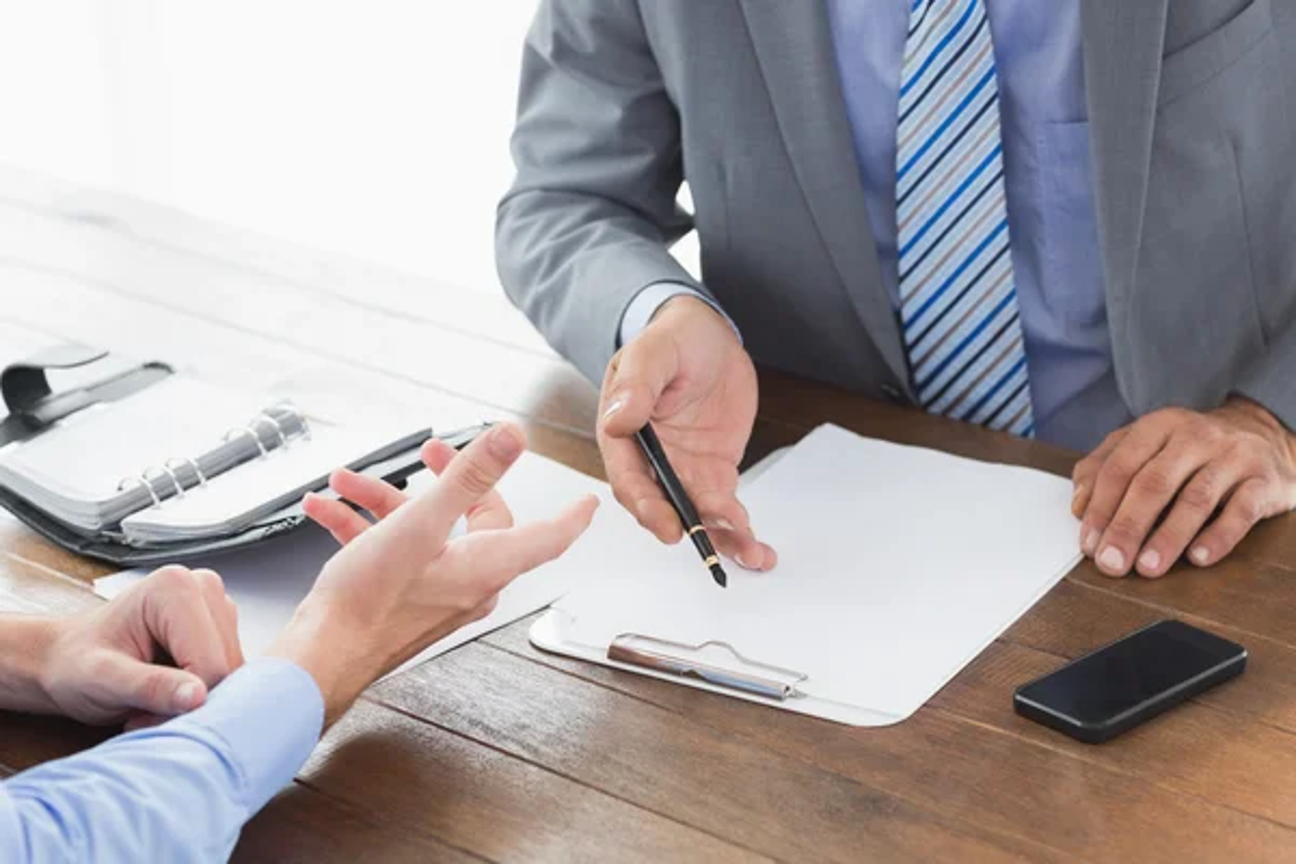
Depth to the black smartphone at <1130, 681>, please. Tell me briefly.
Estimated at 1.3 m.

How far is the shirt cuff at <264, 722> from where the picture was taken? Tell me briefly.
It's 1.3 m away.

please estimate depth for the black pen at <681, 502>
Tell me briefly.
Depth: 1.5 m.

